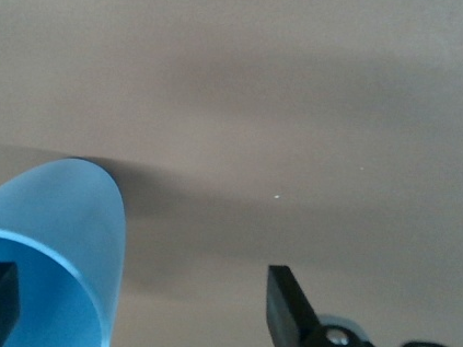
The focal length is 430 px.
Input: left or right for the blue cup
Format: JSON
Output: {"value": "left"}
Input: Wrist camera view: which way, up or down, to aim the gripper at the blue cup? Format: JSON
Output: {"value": "up"}
